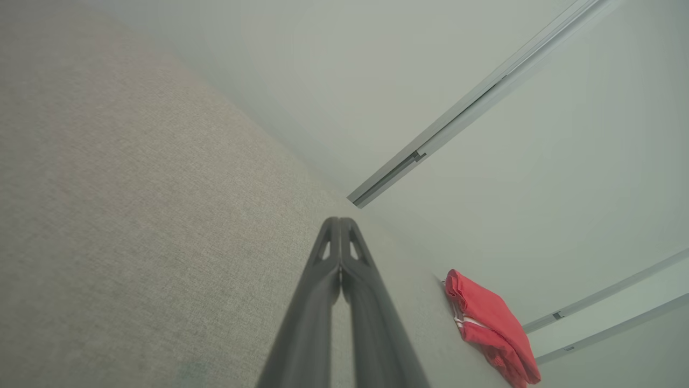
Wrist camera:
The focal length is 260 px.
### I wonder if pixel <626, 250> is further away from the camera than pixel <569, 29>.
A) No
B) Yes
B

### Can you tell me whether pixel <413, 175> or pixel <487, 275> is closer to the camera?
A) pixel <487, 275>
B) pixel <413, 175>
B

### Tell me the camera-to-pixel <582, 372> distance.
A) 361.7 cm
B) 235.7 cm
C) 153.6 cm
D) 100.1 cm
D

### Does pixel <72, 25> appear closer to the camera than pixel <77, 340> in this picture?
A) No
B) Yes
A

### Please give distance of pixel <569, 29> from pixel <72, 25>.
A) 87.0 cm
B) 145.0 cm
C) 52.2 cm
A

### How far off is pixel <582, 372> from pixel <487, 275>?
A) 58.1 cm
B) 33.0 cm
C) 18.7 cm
A

